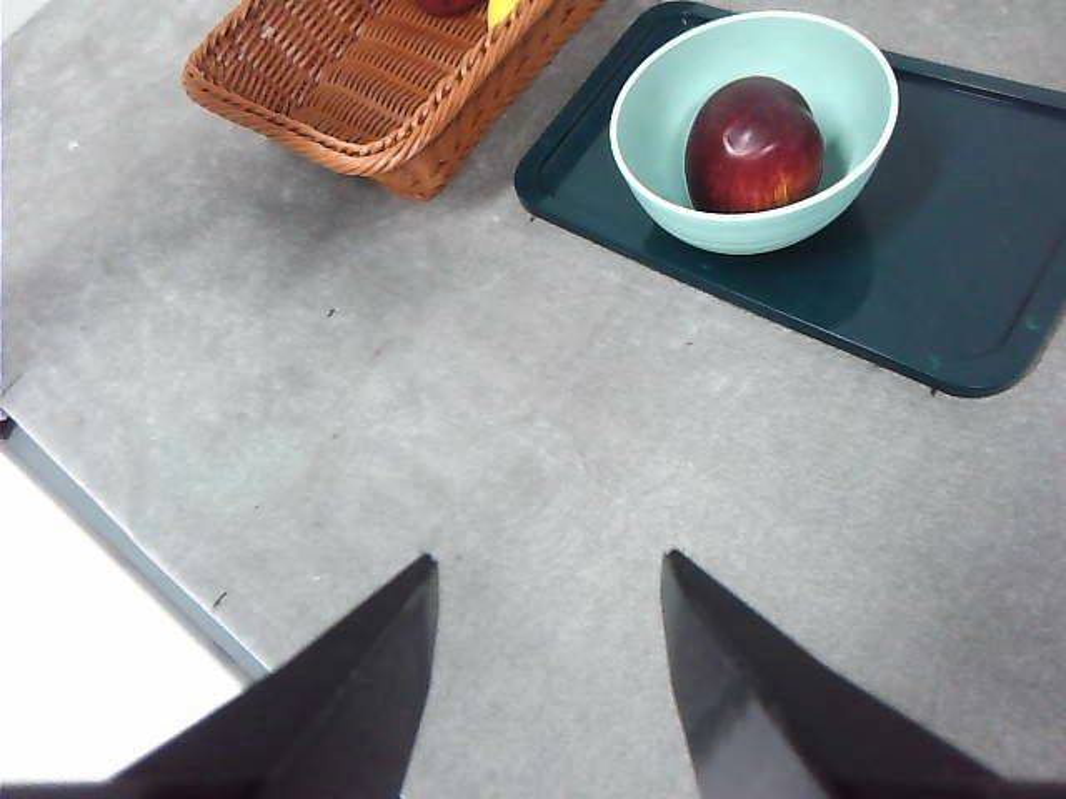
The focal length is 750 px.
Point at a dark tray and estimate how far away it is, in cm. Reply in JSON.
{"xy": [933, 282], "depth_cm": 32.8}
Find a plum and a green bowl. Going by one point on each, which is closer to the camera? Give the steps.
Plum: at (753, 145), depth ~ 31.7 cm
Green bowl: at (653, 172), depth ~ 36.3 cm
Depths: 31.7 < 36.3
Closer to the camera: plum
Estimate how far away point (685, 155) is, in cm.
35.1
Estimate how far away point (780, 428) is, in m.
0.320
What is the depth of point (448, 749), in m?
0.297
